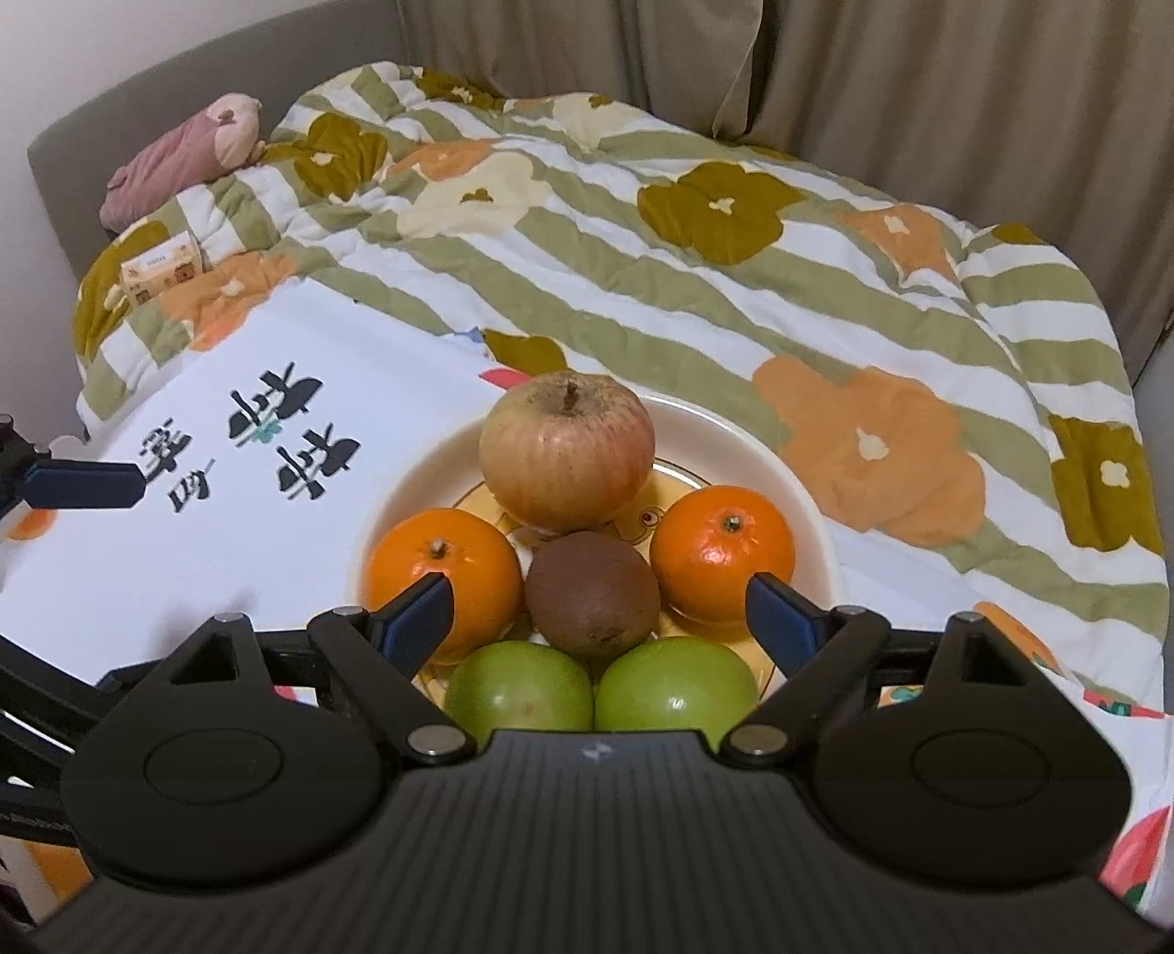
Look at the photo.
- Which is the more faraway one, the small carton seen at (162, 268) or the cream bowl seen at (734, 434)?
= small carton
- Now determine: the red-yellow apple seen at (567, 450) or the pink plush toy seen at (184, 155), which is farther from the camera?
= pink plush toy
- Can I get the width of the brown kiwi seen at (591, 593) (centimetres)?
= 4.6
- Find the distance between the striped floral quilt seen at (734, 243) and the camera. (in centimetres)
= 71.8
